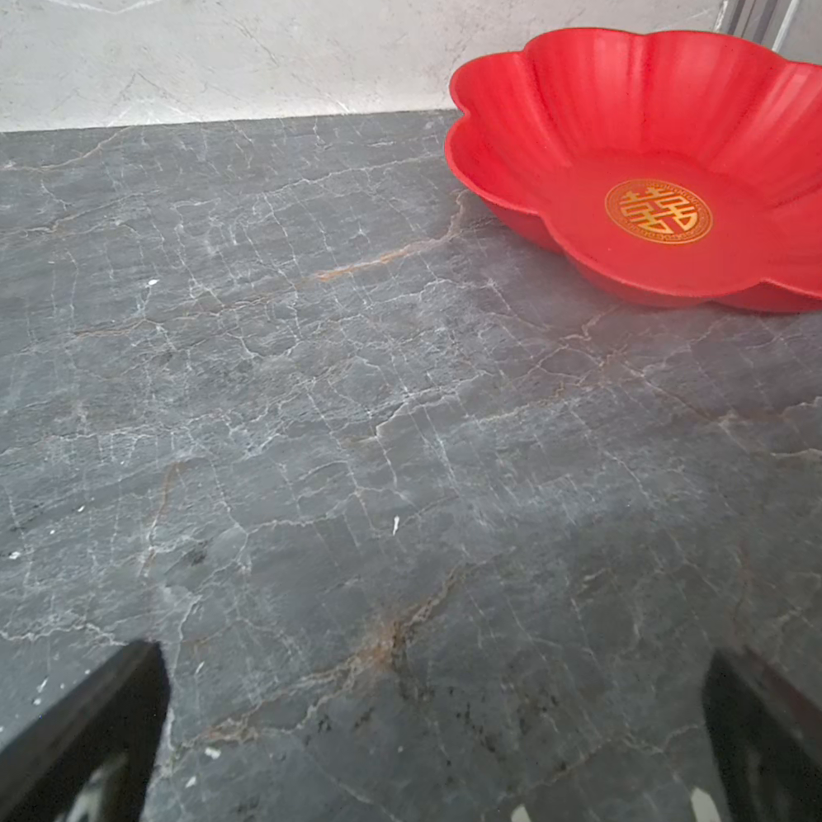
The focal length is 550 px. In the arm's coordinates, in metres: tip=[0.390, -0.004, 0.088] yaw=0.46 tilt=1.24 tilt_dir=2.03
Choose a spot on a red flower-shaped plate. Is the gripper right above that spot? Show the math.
Red flower-shaped plate: pixel (729, 175)
Spot straight below the gripper: (429, 766)
Error right in the image ~ 0.185 m
Error up in the image ~ 0.282 m
Image right, in the arm's axes = (cos(yaw), sin(yaw)) = (cos(0.46), sin(0.46)) = (0.896, 0.444)
Image up, in the arm's axes = (-sin(yaw), cos(yaw)) = (-0.444, 0.896)
Move = error right * image right + error up * image up = 0.185 * (0.896, 0.444) + 0.282 * (-0.444, 0.896) = (0.041, 0.335) m
Target = tip + move = (0.390, -0.004) + (0.041, 0.335) = (0.431, 0.331) m
Length of the move = sqrt(0.041**2 + 0.335**2) = 0.337 m
Lined up (within 0.02 m)? 0.337 >= 0.02, so no
